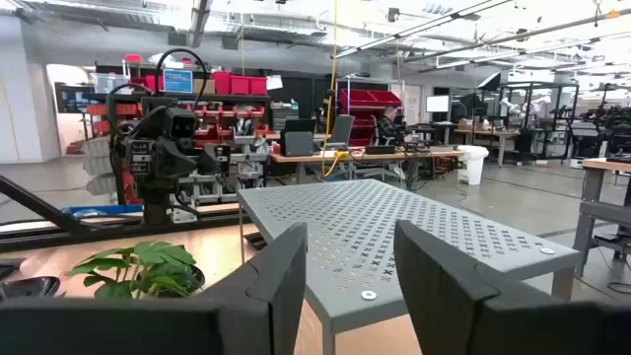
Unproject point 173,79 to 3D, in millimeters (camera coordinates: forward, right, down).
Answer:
(2053, -926, -645)

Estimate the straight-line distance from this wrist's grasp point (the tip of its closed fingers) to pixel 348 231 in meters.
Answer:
0.20

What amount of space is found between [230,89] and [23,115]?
3597 mm

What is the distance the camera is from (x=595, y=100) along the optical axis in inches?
185.72

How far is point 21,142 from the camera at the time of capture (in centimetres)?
401.9

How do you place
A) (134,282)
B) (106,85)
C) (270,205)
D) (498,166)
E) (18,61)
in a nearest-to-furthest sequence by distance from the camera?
(134,282)
(270,205)
(106,85)
(18,61)
(498,166)

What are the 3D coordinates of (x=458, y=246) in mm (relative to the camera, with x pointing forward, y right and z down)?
(278, 124, 58)

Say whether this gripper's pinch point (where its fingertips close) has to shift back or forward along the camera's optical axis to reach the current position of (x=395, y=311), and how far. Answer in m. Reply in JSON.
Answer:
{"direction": "forward", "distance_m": 0.090}

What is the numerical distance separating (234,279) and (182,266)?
281 mm

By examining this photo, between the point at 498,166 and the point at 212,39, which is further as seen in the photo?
the point at 498,166

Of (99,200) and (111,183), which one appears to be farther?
(99,200)

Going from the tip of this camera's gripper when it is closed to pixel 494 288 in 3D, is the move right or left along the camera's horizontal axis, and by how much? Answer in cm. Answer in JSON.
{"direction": "right", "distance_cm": 2.4}

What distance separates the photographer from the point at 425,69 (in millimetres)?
5050

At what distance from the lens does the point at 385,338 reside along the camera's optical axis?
38.4cm

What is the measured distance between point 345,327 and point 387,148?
8.584 feet

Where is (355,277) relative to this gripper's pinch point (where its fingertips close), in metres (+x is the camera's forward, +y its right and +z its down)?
(0.114, 0.016, 0.050)

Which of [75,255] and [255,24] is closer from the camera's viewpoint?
[75,255]

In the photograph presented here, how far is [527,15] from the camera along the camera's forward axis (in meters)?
4.39

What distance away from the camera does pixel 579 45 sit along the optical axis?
479.8cm

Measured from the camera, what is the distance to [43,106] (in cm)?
421.9

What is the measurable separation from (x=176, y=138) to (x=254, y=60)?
463.4 cm

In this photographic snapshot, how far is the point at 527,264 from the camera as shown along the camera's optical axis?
0.812 ft

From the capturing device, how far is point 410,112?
5077 mm

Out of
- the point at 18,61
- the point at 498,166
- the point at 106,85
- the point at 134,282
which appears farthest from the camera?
the point at 498,166

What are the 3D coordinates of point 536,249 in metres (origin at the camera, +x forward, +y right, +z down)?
(0.270, 0.187, 0.060)

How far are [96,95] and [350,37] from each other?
144.94 inches

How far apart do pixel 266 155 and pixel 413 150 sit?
1.32m
